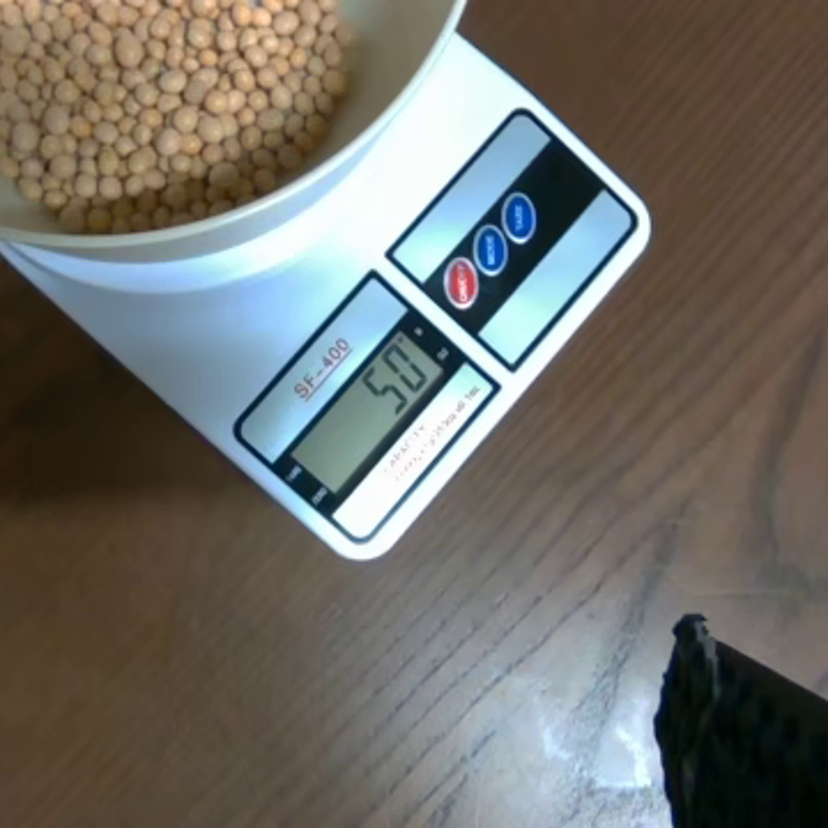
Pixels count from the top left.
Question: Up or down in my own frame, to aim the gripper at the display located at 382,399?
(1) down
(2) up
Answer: (1)

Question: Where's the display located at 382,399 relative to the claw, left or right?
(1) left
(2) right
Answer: (2)

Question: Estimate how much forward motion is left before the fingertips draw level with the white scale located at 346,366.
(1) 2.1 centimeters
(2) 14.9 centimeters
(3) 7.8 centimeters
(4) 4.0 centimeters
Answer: (2)

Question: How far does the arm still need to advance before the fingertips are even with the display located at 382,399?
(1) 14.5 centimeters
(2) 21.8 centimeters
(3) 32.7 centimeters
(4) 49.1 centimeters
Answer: (1)

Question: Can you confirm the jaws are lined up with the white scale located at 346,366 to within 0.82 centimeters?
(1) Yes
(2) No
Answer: (2)

